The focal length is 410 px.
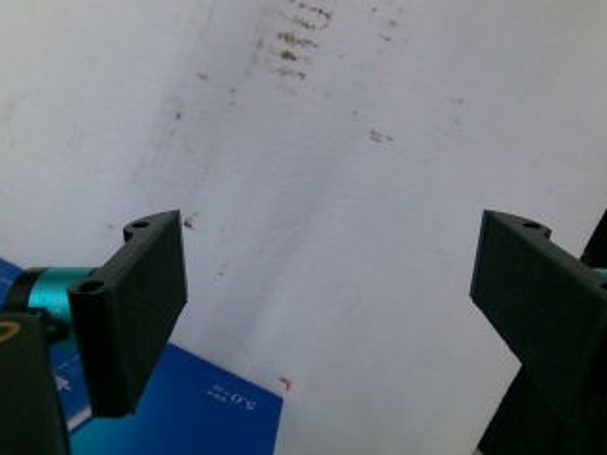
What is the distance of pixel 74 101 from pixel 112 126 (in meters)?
0.03

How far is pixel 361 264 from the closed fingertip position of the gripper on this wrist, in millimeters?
181

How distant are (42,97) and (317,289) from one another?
239mm

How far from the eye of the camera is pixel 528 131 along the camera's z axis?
27.7 centimetres

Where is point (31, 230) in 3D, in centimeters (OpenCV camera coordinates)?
(-20.1, 0.2, 29.6)

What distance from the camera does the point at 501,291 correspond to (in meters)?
0.10

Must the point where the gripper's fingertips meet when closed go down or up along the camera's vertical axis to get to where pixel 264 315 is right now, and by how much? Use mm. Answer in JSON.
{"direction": "down", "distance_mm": 57}

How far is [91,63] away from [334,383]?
0.941ft

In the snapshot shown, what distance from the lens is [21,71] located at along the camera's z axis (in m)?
0.28

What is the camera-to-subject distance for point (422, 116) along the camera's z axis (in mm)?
278

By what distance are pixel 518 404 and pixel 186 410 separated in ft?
0.79

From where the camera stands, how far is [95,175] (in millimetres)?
290

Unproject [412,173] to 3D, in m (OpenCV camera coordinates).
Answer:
(0.074, -0.037, 0.282)

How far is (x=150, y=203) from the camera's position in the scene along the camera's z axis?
291mm

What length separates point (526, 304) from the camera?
0.09m

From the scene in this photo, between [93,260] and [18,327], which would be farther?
[93,260]

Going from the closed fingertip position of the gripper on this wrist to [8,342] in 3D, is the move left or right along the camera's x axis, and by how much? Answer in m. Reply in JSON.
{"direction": "left", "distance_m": 0.053}

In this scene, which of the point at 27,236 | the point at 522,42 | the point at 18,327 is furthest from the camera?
the point at 27,236

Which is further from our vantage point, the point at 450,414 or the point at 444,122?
the point at 450,414

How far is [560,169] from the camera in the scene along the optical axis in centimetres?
27.9

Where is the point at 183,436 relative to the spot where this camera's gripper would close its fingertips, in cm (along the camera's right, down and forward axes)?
(-7.1, 10.4, 10.1)

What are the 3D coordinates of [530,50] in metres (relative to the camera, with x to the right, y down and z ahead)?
(0.149, -0.117, 0.271)

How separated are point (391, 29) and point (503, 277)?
0.23m

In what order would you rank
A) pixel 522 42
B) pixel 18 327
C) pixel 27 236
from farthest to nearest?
pixel 27 236 > pixel 522 42 > pixel 18 327

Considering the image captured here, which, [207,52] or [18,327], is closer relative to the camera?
[18,327]

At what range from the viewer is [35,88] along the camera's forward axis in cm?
28.6

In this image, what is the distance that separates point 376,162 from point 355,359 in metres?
0.14
